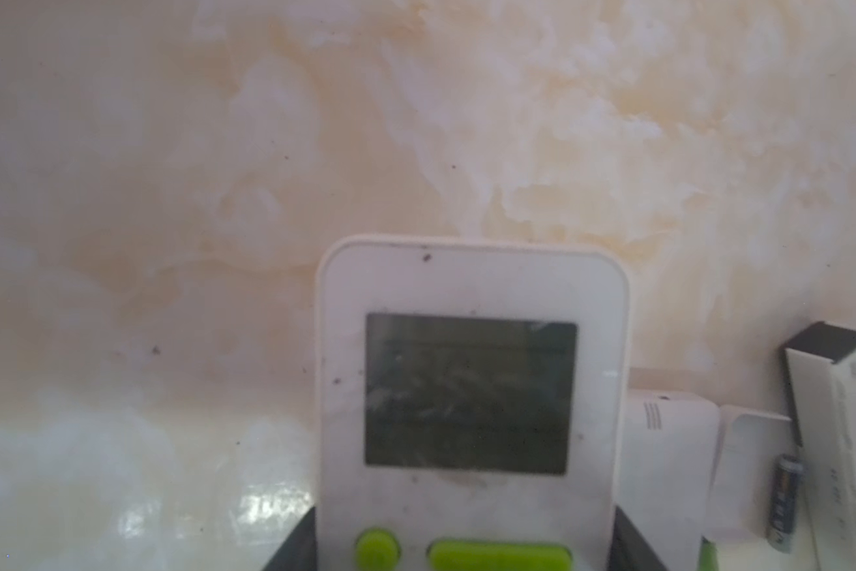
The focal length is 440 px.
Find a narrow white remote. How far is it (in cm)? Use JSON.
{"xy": [473, 340], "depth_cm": 7.4}
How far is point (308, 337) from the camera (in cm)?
13.4
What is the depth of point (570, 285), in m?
0.07
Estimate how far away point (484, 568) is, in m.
0.08
